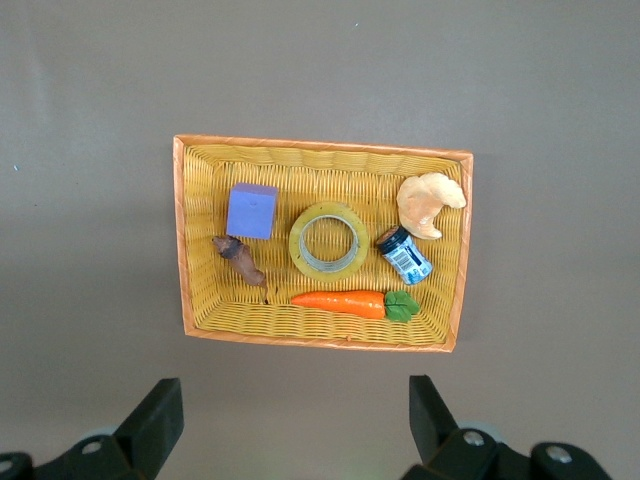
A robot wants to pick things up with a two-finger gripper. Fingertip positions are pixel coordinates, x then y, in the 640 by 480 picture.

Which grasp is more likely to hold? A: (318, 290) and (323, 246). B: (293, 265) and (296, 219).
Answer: A

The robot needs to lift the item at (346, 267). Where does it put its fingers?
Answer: [[284, 240], [312, 240]]

